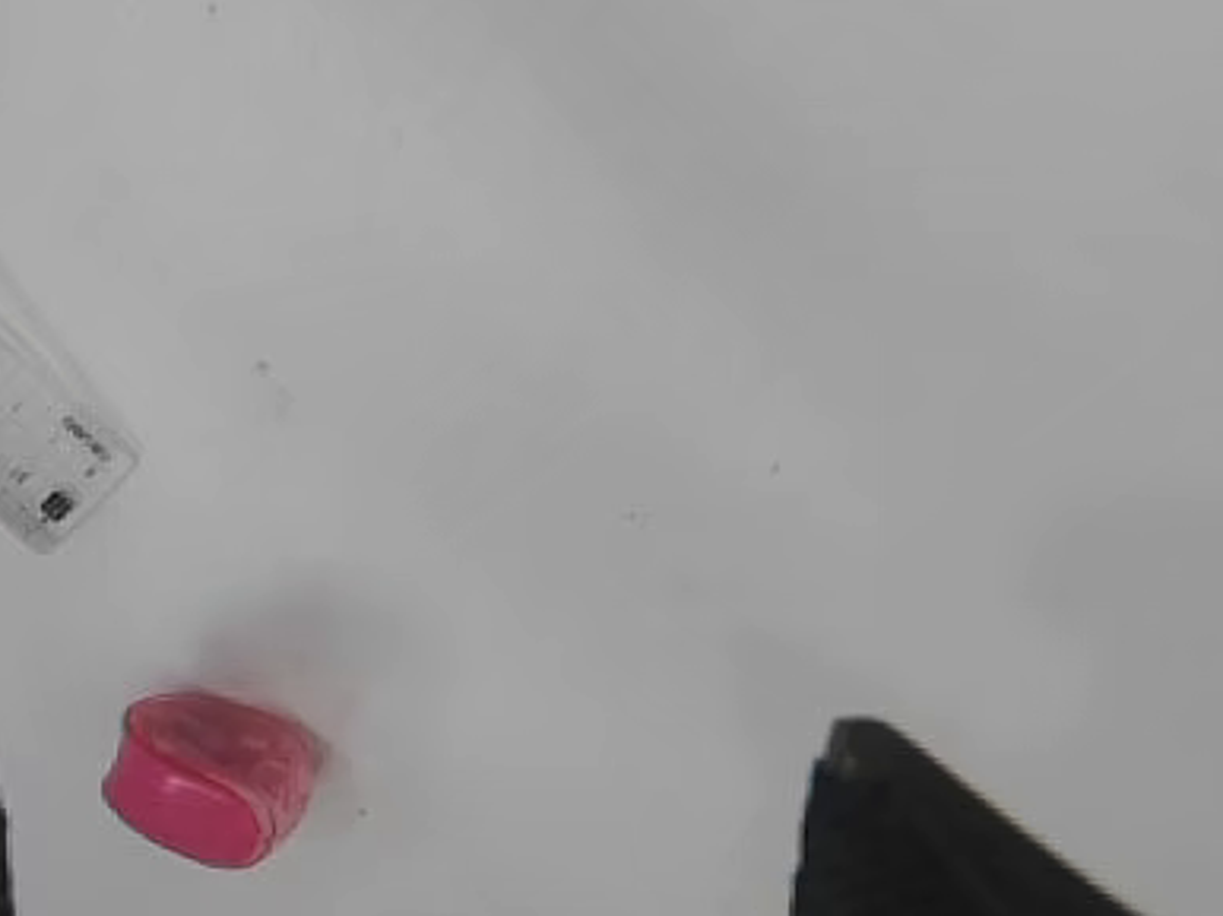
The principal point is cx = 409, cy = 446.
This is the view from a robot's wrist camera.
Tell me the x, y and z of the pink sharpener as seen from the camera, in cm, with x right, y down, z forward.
(-3.7, 6.3, 29.8)
